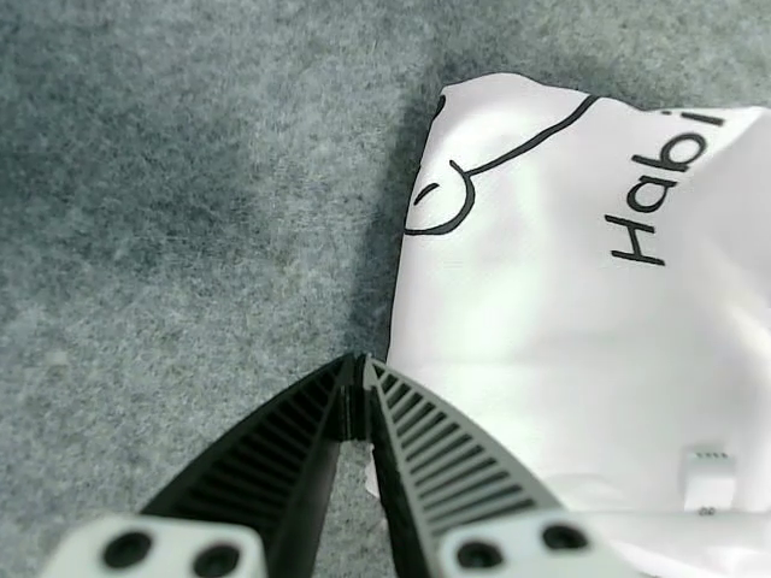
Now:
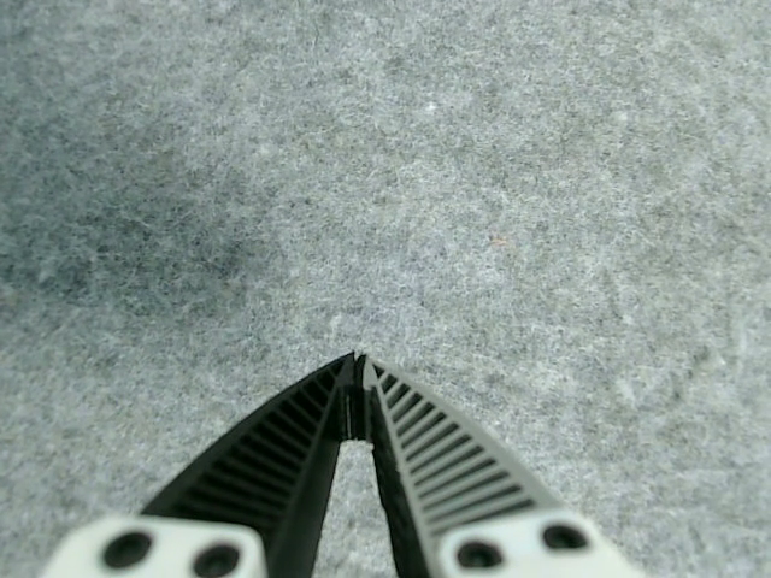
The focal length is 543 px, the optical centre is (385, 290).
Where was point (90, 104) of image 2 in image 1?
[166, 96]
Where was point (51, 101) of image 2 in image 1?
[129, 92]
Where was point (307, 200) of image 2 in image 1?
[360, 197]
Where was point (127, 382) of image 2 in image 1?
[190, 355]
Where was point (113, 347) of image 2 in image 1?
[179, 323]
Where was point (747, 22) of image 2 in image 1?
out of view
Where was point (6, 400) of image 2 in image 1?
[82, 365]
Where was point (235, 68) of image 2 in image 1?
[300, 67]
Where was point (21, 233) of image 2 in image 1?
[99, 214]
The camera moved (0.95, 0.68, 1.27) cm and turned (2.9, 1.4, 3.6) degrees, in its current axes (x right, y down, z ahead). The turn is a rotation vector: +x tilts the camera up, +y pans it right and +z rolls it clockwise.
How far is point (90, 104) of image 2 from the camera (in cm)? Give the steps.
In image 1: (166, 96)
Lens distortion: small
Without the rotation = (166, 96) rotated by (-2.9, -1.4, -3.6) degrees = (143, 139)
Shift in x = 143 − 90 = 53 px
Pixels from centre = 143 − 385 = -242 px
Depth = (focal length × move right − pixels from centre × move ahead) ÷ shift = (543 × 0.95 − (-242) × 1.27) ÷ 53 = (515.85 − (-307.34)) ÷ 53 = 823.19 ÷ 53 = 15.5 cm
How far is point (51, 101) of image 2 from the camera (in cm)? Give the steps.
In image 1: (129, 92)
Lens distortion: small
Without the rotation = (129, 92) rotated by (-2.9, -1.4, -3.6) degrees = (106, 137)
Shift in x = 106 − 51 = 55 px
Pixels from centre = 106 − 385 = -279 px
Depth = (focal length × move right − pixels from centre × move ahead) ÷ shift = (543 × 0.95 − (-279) × 1.27) ÷ 55 = (515.85 − (-354.33)) ÷ 55 = 870.18 ÷ 55 = 15.8 cm
